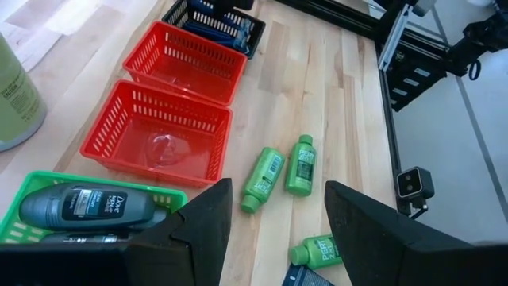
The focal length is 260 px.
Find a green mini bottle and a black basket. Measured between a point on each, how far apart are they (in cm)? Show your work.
Green mini bottle: pixel (302, 161), depth ~ 38.5 cm
Black basket: pixel (182, 14), depth ~ 46.4 cm
Difference across the image ~ 33.1 cm
Depth difference = 46.4 - 38.5 = 7.9 cm
Straight-line distance = sqrt(difference across the image**2 + depth difference**2) = sqrt(33.1**2 + 7.9**2) = 34.0 cm
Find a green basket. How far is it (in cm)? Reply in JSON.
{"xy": [18, 233], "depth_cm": 23.6}
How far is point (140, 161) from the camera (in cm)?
33.7
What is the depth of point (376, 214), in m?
0.073
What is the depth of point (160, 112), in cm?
36.1
